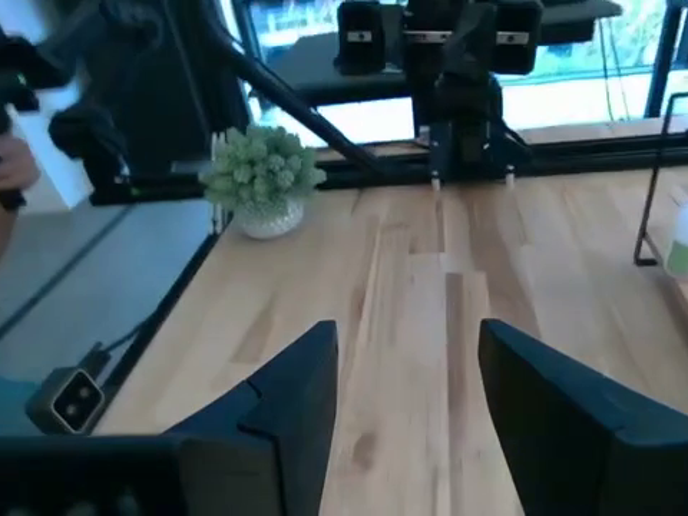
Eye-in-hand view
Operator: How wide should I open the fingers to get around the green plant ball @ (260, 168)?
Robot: About 12.0 centimetres
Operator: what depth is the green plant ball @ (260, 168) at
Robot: About 56.0 centimetres
